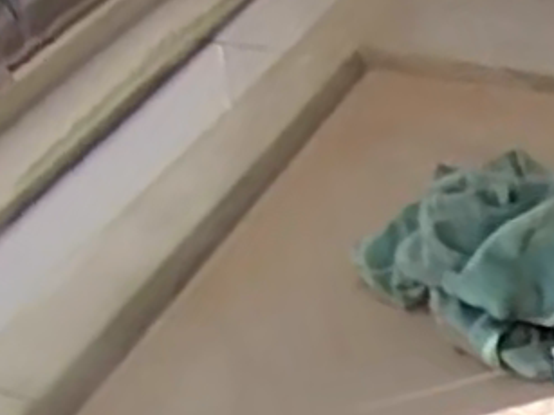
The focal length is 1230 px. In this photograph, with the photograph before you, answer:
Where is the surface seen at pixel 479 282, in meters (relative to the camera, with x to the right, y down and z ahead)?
(0.087, 0.032, 0.520)

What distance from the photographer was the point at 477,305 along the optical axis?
52.7 cm

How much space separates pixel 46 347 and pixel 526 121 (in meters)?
0.306

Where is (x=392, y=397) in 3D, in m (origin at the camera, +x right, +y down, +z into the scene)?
(0.050, 0.082, 0.521)

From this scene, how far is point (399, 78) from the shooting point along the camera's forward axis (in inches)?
29.37

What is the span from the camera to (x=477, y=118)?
71.3cm

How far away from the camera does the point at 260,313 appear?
1.893 feet

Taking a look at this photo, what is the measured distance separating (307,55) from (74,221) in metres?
0.211

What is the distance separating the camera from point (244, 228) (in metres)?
0.640

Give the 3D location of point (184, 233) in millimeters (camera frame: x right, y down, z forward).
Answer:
(-48, 14, 649)

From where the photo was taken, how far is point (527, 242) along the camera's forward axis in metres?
0.515

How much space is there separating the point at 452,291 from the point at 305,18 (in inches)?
13.61

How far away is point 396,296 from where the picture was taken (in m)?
0.572

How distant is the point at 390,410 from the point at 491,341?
5.2 cm

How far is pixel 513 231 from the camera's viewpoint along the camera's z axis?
0.514 metres

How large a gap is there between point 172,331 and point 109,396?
0.149 ft

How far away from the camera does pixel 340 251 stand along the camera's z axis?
2.023 feet
